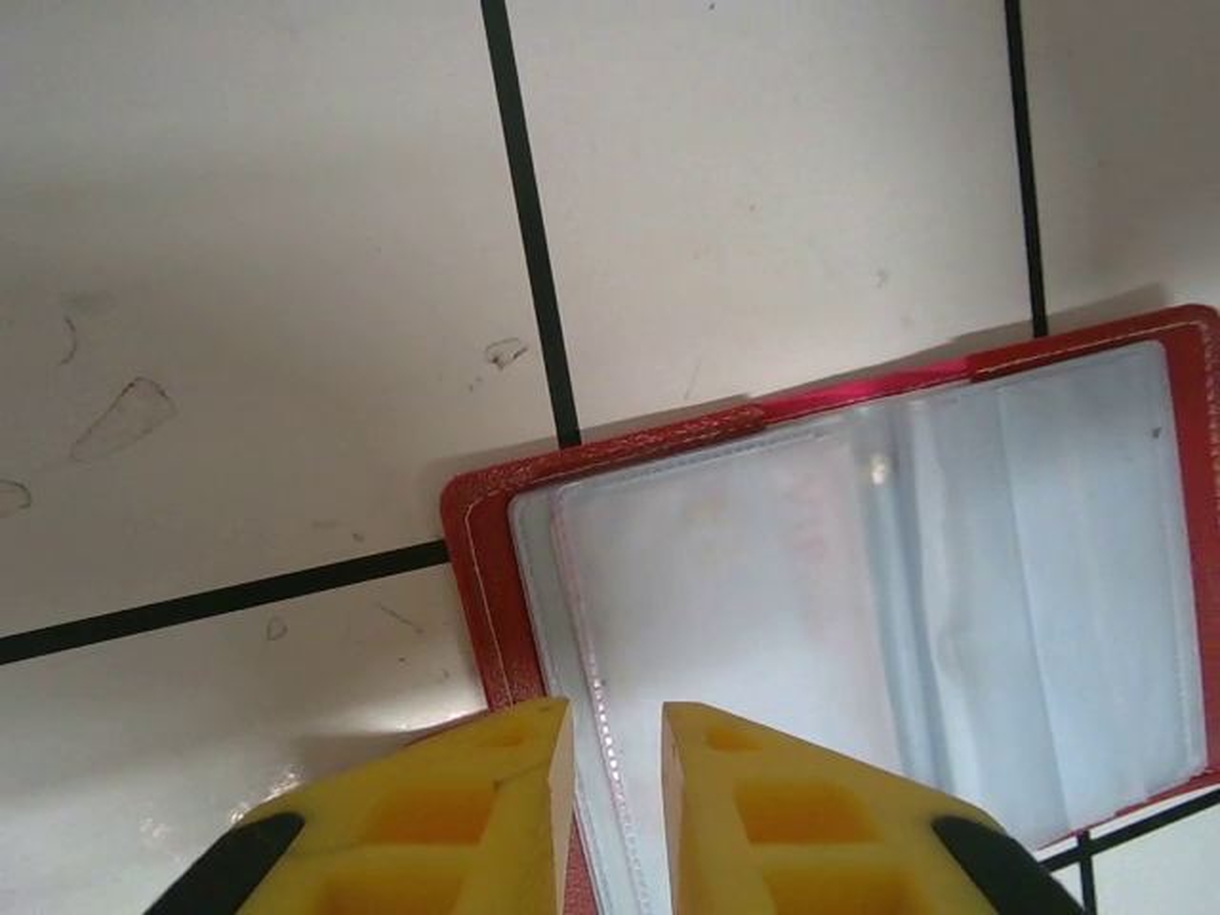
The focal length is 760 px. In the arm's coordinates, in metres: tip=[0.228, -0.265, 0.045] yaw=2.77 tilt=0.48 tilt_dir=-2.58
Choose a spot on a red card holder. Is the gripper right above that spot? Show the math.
Red card holder: pixel (477, 500)
Going straight down, the gripper lands at: (558, 656)
Offset right in the image ≈ -0.012 m
Offset up in the image ≈ 0.026 m
Image right, in the arm's axes = (cos(yaw), sin(yaw)) = (cos(2.77), sin(2.77)) = (-0.932, 0.363)
Image up, in the arm's axes = (-sin(yaw), cos(yaw)) = (-0.363, -0.932)
Move = offset right * image right + offset up * image up = -0.012 * (-0.932, 0.363) + 0.026 * (-0.363, -0.932) = (0.002, -0.029) m
New position = tip + move = (0.228, -0.265) + (0.002, -0.029) = (0.230, -0.294) m
Length of the move = sqrt(0.002^2 + (-0.029)^2) = 0.029 m
Lined up (within 0.02 m)? 0.029 >= 0.02, so no
